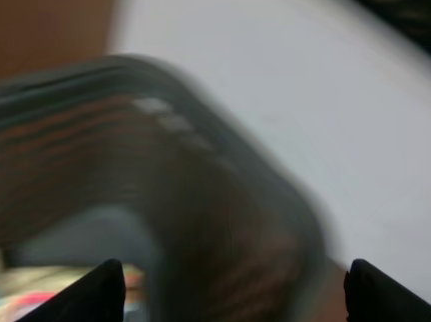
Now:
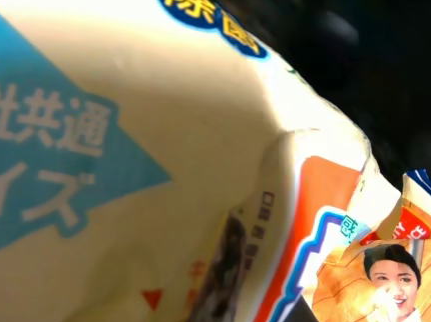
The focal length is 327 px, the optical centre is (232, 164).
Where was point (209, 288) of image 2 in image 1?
moved
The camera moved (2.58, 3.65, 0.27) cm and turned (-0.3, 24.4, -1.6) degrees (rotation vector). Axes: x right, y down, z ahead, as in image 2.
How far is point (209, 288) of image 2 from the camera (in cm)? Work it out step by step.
Same point in image 1: it moved, so can't triangulate
Depth ≈ 6.4 cm
